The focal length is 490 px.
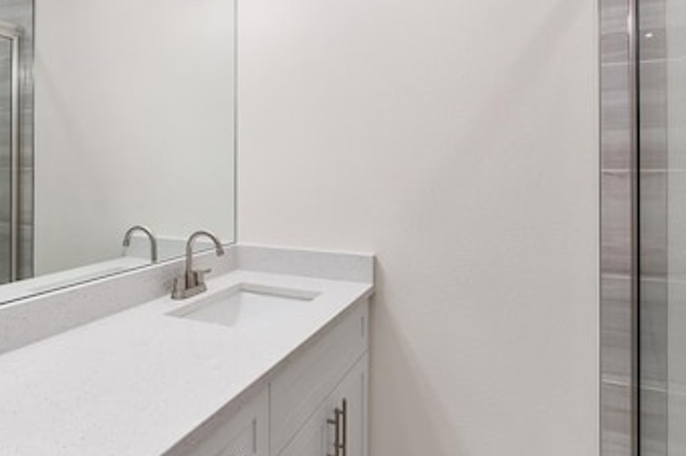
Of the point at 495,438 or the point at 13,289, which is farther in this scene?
the point at 495,438

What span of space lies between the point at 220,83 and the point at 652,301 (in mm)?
1494

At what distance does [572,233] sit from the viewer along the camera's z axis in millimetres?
1586

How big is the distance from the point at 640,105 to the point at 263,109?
118cm

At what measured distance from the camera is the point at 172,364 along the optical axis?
1.03 metres

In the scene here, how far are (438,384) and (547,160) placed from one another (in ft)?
2.62

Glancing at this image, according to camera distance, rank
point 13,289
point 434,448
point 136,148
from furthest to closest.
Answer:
point 434,448 → point 136,148 → point 13,289

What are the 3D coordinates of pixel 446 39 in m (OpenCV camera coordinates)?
(0.33, -0.63, 1.61)

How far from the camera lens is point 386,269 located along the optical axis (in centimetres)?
177

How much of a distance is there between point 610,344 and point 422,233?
1.92 feet

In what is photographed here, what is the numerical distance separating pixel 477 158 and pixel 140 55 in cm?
114

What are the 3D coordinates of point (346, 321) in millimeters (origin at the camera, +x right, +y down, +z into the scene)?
(-10, 272, 1559)

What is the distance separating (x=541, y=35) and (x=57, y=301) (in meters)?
1.56

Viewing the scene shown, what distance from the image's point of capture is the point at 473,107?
1.62m

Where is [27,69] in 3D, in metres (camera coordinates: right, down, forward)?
(-0.78, -0.39, 1.05)

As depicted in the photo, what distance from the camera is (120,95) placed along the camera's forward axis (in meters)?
1.38

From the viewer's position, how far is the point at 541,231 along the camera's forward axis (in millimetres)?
1613

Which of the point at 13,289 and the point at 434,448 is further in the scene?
the point at 434,448

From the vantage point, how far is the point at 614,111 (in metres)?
1.49

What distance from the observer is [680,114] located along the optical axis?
3.77 feet

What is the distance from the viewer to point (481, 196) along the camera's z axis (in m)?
1.65

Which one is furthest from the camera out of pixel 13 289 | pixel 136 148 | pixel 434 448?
pixel 434 448

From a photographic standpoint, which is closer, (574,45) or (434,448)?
(574,45)
